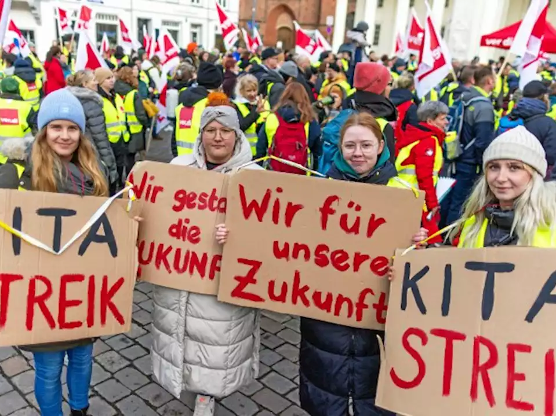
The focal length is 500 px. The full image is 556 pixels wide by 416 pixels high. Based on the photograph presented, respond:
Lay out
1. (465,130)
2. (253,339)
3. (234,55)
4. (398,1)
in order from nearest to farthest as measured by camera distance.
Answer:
(253,339), (465,130), (234,55), (398,1)

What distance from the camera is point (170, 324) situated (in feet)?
8.71

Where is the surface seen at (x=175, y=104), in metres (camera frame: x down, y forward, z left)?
(-2.07, 9.91, 2.03)

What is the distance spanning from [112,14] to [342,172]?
101 feet

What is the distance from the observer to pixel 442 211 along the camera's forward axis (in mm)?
6590

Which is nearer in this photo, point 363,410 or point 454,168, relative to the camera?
point 363,410

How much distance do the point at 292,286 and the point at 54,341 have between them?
1168 mm

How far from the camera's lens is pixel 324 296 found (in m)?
2.41

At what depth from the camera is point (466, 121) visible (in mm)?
6373

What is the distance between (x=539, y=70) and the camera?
61.6 ft

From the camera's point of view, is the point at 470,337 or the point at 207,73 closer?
the point at 470,337

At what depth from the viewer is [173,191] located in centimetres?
255

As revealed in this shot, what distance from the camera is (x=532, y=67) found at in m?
8.30

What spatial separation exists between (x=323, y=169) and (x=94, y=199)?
287 centimetres

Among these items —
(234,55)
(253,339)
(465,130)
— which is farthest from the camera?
(234,55)

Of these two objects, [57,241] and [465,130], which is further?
[465,130]

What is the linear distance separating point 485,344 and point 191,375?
151 centimetres

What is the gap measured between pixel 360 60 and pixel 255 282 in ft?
27.7

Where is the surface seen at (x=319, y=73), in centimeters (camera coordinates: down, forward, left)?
(-309, 1141, -94)

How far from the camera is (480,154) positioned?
6.31 m

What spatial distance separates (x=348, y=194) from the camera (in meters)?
2.34

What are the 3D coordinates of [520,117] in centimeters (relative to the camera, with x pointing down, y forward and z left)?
(-111, 612, -297)

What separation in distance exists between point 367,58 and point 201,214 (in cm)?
1186
